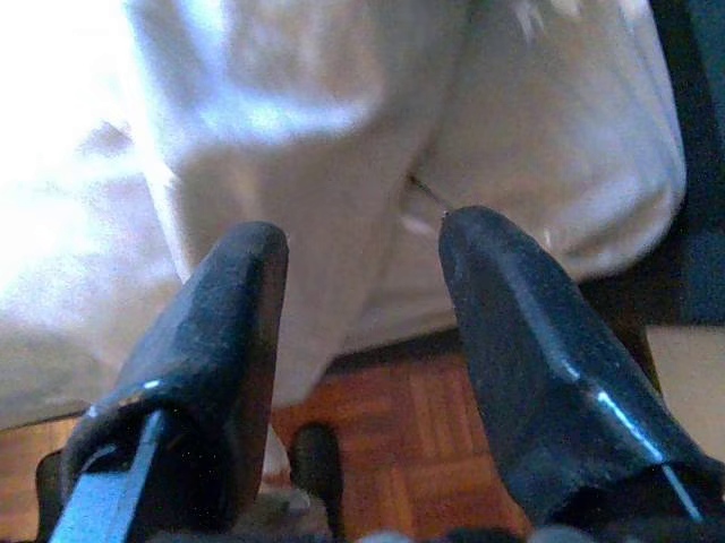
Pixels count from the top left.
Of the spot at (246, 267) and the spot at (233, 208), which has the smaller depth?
The spot at (246, 267).

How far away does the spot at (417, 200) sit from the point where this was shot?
9.7 in.

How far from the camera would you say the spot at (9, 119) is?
5.4 in.

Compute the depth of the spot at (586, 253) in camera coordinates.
10.4 in.

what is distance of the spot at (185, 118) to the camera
4.9 in.

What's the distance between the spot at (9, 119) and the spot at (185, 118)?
2.4 in.

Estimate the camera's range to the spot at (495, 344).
2.9 in.

